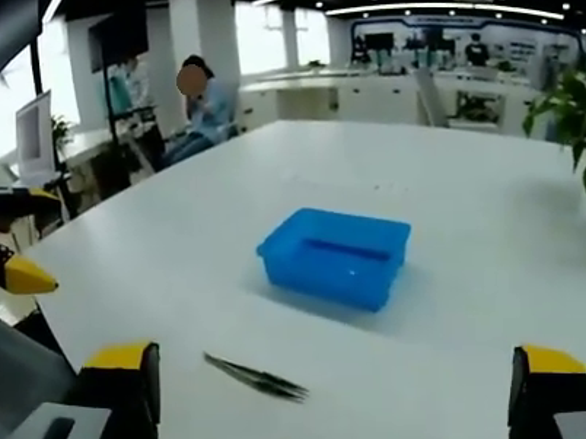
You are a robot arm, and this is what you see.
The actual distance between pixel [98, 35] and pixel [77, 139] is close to 152.2 cm.
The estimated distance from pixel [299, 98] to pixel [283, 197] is 313.9 cm.
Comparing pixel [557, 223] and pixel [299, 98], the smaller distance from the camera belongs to pixel [557, 223].
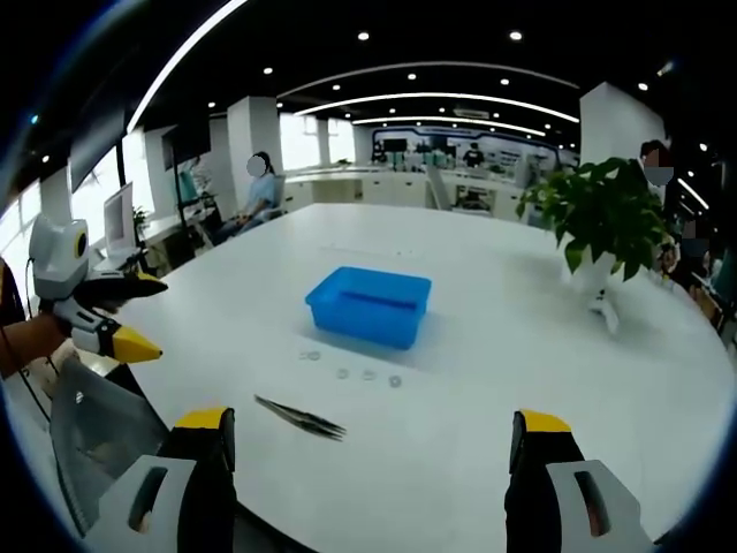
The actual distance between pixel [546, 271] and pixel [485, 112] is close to 515.0 cm.
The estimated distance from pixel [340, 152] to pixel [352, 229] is 555.0 cm.
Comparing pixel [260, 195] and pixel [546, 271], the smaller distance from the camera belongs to pixel [546, 271].
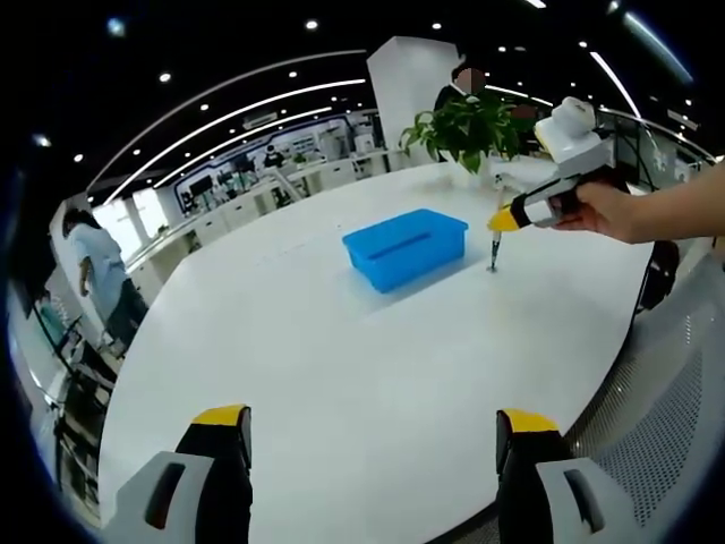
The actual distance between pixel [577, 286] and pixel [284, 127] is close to 519.6 cm.
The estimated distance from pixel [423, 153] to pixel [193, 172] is 453.5 cm.
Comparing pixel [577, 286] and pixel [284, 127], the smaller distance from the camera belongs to pixel [577, 286].
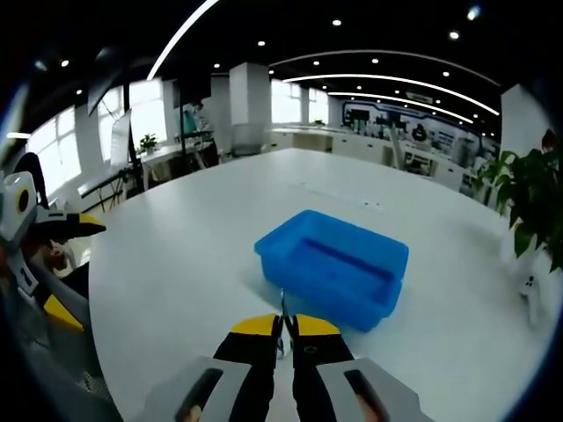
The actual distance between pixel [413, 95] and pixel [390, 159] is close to 294.7 cm.
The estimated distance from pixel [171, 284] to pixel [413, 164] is 471.4 cm.
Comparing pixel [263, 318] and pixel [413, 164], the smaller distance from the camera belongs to pixel [263, 318].
